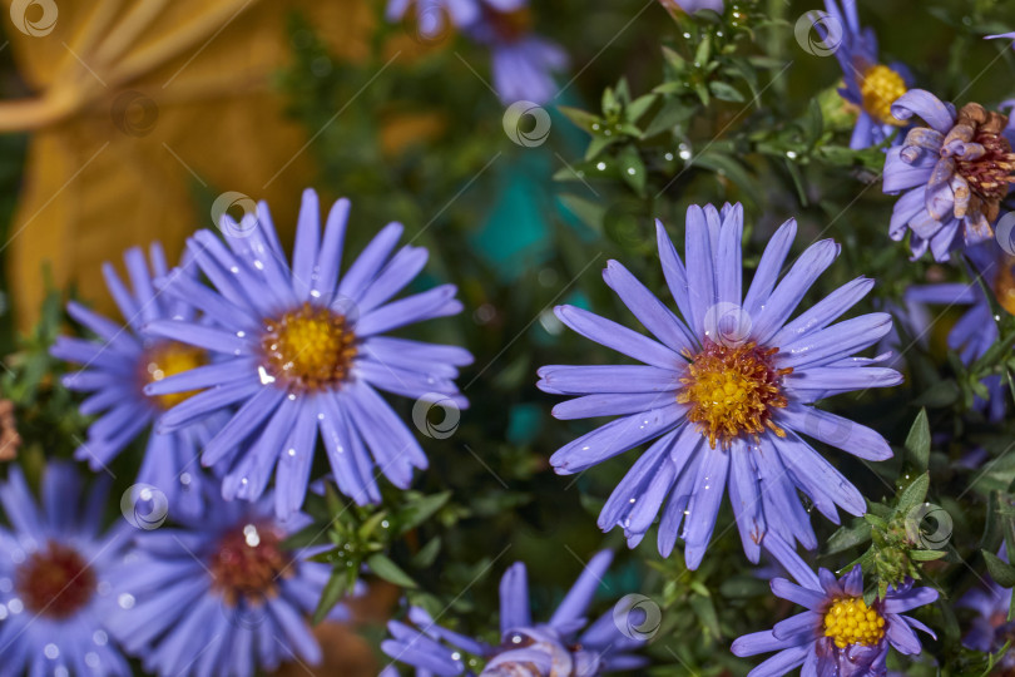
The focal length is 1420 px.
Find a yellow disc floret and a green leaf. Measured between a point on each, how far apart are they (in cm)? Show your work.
Yellow disc floret: at (733, 391), depth ≈ 13.9 cm
Green leaf: at (919, 441), depth ≈ 13.6 cm
Offset across the image ≈ 1.8 cm
Depth offset = 13.9 − 13.6 = 0.3 cm
Total distance = √(offset across the image² + depth offset²) = √(1.8² + 0.3²) = 1.8 cm
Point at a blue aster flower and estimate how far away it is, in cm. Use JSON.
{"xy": [724, 390], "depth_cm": 13.9}
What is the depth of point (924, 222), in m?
0.140
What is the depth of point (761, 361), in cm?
14.2
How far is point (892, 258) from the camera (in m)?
0.155
